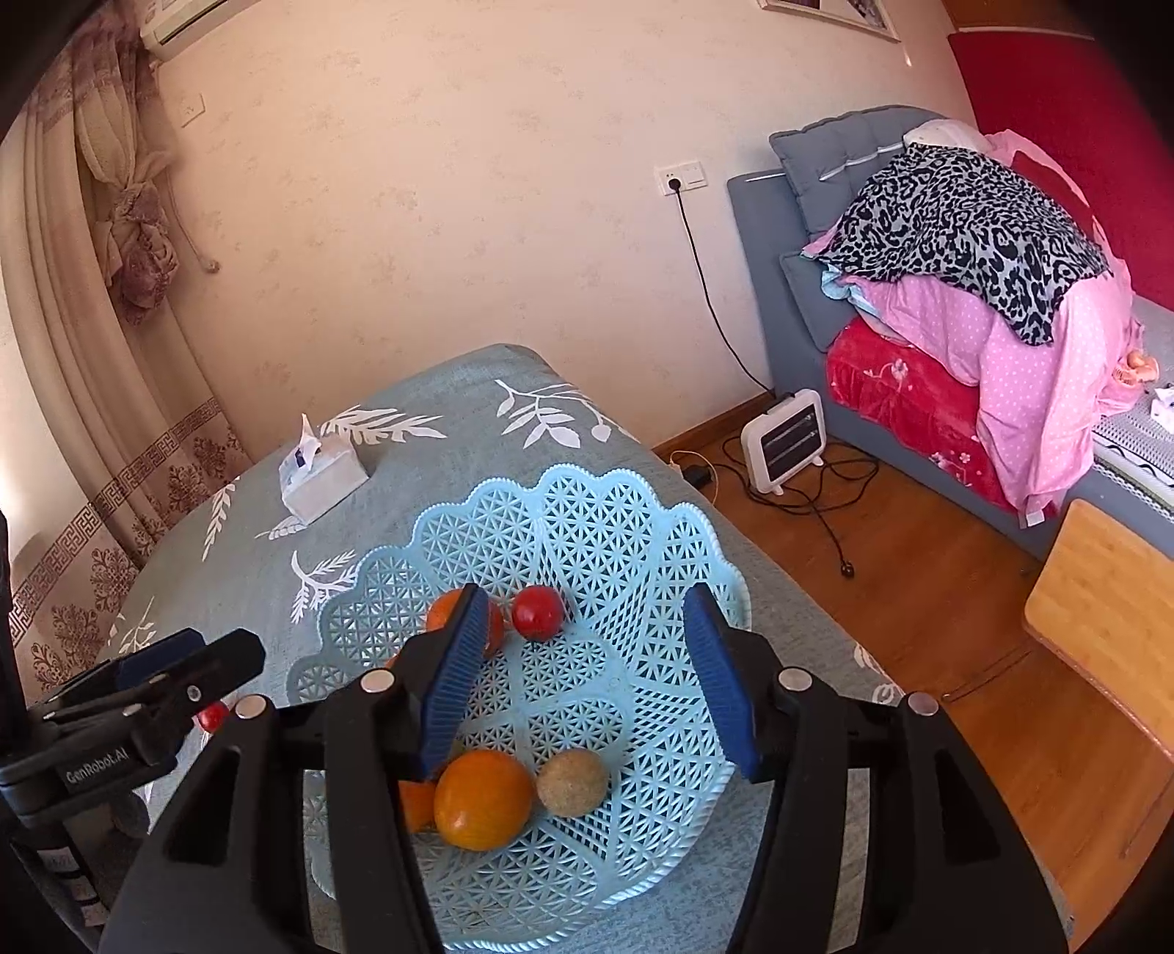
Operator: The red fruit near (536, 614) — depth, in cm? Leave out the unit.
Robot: 20.3
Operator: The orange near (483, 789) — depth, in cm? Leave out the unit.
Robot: 13.1
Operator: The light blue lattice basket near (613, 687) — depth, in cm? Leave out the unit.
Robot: 18.0
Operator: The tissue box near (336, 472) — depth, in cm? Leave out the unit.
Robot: 42.2
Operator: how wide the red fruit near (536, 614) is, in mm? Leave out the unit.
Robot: 25
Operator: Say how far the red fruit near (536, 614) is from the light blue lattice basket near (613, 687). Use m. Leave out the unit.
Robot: 0.050
